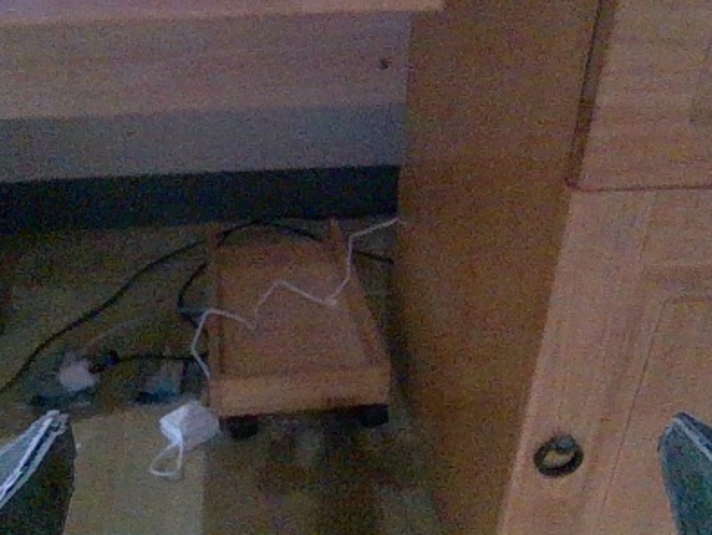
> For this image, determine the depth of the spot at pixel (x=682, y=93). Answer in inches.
18.5 in.
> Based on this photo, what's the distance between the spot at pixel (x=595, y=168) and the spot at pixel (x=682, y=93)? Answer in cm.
6.8 cm.
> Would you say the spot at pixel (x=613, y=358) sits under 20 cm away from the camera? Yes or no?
No.
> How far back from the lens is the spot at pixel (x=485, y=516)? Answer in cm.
71.1 cm.
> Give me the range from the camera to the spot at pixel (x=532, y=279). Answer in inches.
22.4 in.
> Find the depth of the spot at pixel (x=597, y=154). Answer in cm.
48.3 cm.
